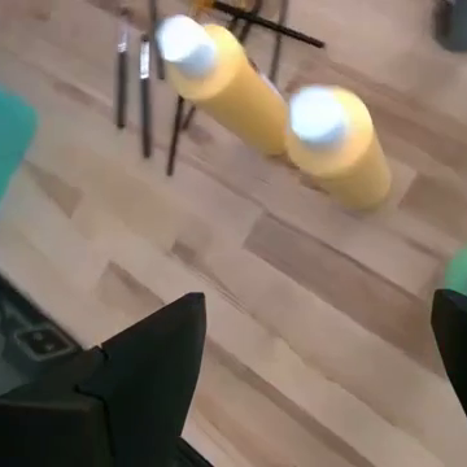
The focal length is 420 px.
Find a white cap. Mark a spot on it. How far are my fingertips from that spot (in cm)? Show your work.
Where the fingertips would meet: pixel (329, 306), depth ≈ 10.9 cm
White cap: pixel (184, 40), depth ≈ 23.4 cm
Ahead = object depth - fingertip depth = 23.4 - 10.9 = 12.5 cm
Right of the fingertips ≈ -6.9 cm
Down from the fingertips ≈ -12.7 cm
Distance = √(ahead² + right² + down²) = √(12.5² + (-6.9)² + (-12.7)²) = 19.1 cm
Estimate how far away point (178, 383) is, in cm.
8.5
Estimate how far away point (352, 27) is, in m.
0.375
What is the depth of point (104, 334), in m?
0.434
